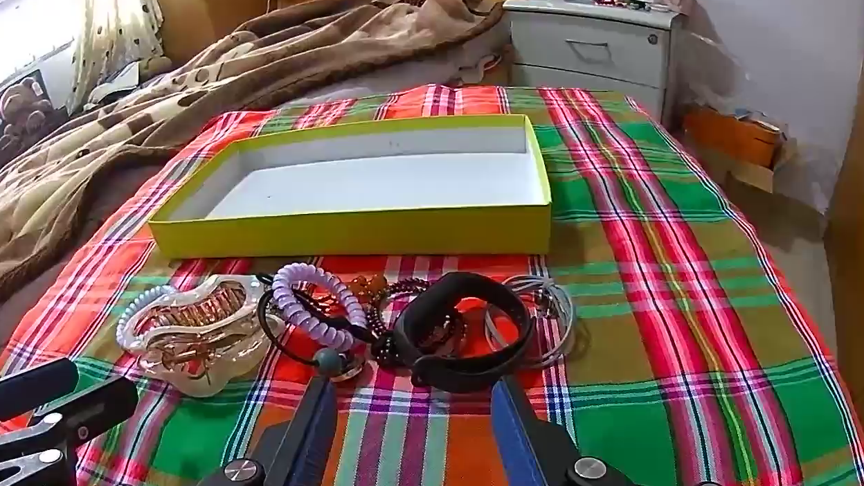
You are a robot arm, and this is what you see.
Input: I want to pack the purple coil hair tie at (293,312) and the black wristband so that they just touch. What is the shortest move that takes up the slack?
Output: 2.6 centimeters
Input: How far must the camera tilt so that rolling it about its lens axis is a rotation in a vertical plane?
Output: 37°
